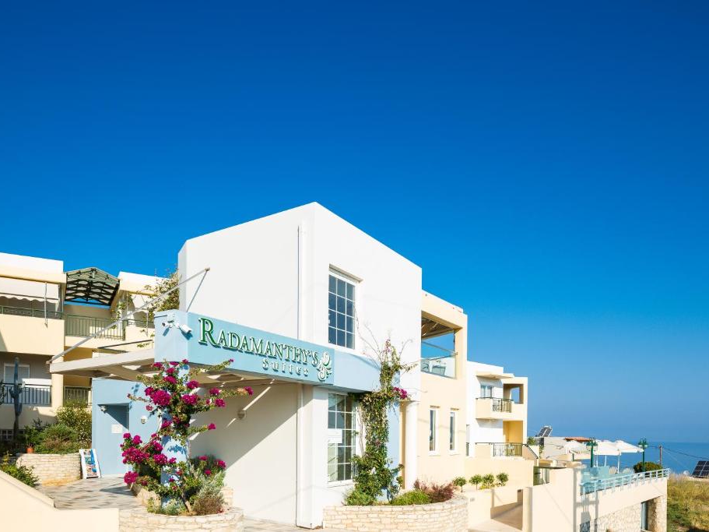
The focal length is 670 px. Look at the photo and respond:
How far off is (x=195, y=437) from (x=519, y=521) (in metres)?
11.9

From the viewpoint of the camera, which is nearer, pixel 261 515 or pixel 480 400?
pixel 261 515

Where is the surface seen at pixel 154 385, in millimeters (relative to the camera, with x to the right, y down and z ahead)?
(-3484, 2076, 11587)

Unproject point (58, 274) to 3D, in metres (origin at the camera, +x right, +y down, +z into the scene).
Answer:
(-13.30, 0.39, 29.83)

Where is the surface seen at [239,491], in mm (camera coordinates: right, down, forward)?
(-2687, 5266, 15557)

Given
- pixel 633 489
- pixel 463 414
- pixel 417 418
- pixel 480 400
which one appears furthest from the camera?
pixel 480 400

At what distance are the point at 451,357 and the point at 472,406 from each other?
1909 centimetres

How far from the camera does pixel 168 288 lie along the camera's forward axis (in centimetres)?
2482

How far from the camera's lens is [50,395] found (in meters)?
26.8

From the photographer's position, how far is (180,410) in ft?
38.3

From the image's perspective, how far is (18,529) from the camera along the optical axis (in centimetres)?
1128

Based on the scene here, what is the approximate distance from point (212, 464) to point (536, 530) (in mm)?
10811

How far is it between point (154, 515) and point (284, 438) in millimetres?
4144

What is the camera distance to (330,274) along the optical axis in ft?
53.7

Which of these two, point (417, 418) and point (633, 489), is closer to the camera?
point (417, 418)

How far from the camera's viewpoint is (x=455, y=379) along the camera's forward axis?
2478cm

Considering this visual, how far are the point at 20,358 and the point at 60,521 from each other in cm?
1865

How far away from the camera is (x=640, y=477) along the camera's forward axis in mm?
31481

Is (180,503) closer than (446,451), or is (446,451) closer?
(180,503)

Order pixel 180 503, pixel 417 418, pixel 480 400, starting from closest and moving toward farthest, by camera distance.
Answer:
pixel 180 503 → pixel 417 418 → pixel 480 400

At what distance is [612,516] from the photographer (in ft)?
90.9

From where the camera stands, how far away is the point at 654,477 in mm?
33402

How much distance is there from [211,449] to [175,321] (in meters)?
5.78
